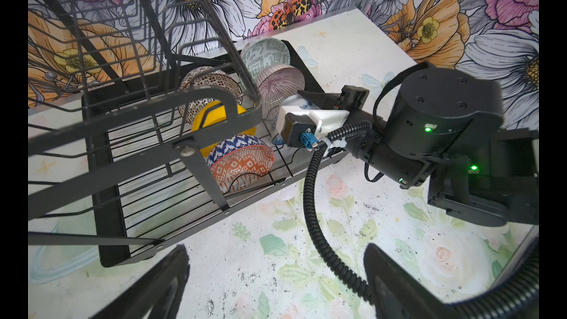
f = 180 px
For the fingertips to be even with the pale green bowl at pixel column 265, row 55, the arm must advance 39 cm.
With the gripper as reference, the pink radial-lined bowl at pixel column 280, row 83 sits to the right.
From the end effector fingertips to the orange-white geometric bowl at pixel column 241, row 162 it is 26 cm.
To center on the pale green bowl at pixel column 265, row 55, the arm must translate left.
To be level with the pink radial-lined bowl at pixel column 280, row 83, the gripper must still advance 35 cm.
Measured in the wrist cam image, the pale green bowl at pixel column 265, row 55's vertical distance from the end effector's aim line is 9 cm up.
